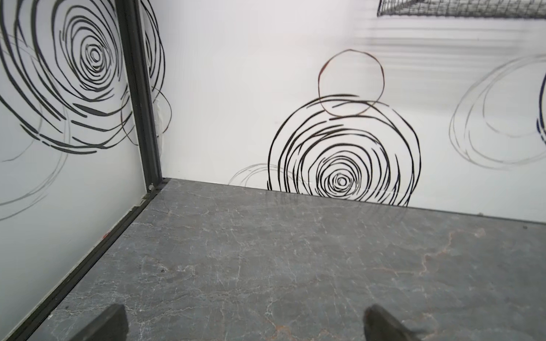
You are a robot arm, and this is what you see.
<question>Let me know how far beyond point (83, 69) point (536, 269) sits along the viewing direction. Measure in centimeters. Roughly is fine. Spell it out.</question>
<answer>Six centimetres</answer>
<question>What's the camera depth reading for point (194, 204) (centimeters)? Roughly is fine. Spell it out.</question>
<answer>Forty-six centimetres</answer>
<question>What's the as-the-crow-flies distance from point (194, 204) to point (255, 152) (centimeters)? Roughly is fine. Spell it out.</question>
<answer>Eighteen centimetres</answer>
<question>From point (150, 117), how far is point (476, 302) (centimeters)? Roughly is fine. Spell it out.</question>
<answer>Sixty-one centimetres</answer>
